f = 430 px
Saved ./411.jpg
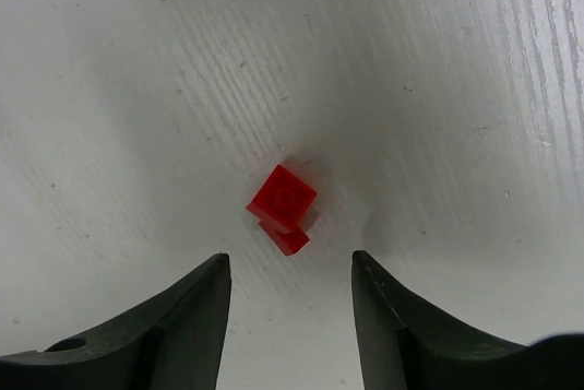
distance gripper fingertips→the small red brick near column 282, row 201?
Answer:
21 mm
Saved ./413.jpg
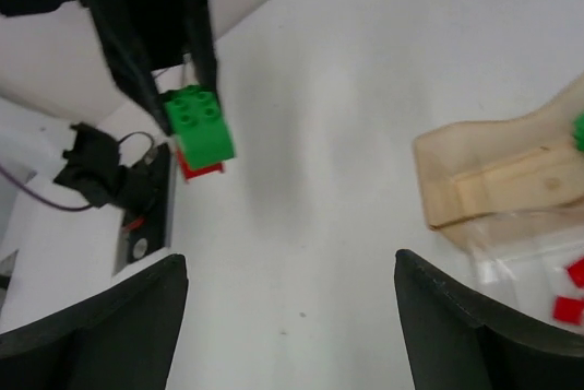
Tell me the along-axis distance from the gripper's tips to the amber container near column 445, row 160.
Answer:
178 mm
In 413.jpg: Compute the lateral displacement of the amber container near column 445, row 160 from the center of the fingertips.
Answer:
123 mm to the right
